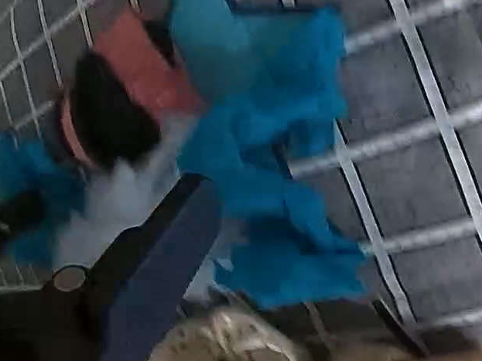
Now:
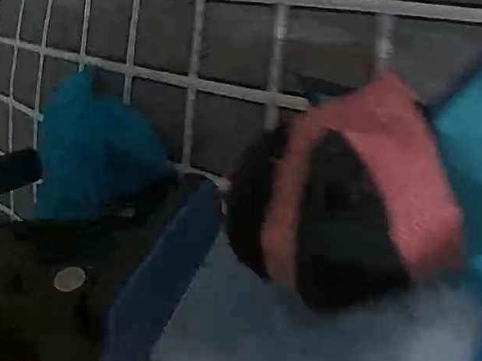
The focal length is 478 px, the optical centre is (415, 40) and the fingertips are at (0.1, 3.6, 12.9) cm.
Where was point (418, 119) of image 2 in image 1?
[145, 30]
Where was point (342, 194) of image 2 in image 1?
[95, 98]
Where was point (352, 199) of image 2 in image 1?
[103, 99]
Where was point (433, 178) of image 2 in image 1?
[157, 61]
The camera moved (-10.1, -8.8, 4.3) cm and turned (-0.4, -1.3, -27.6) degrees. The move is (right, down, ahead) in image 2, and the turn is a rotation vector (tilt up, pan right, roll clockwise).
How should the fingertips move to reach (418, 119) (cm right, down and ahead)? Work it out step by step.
Same point in image 1: (145, 30)
Lens distortion: too large to triangulate
Depth by eye ≈ 14.3 cm
Right of the camera = (x - centre x) · depth / focal length = (418 - 415) · 14.3 / 478 = 0.1 cm
Down from the camera = (y - centre y) · depth / focal length = (119 - 40) · 14.3 / 478 = 2.4 cm
Offset = (right, down, depth) - fingertips = (0.1, 2.4, 14.3) - (0.1, 3.6, 12.9) = (0.0, -1.2, 1.4) cm
Between the fingers? no
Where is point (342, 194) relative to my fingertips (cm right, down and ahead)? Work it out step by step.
Same point in image 1: (95, 98)
Lens distortion: too large to triangulate
Depth by eye ≈ 12.2 cm
Right of the camera ≈ -2.0 cm
Down from the camera ≈ 4.1 cm
Offset = (right, down, depth) - fingertips = (-2.0, 4.1, 12.2) - (0.1, 3.6, 12.9) = (-2.1, 0.5, -0.7) cm
Between the fingers? maybe
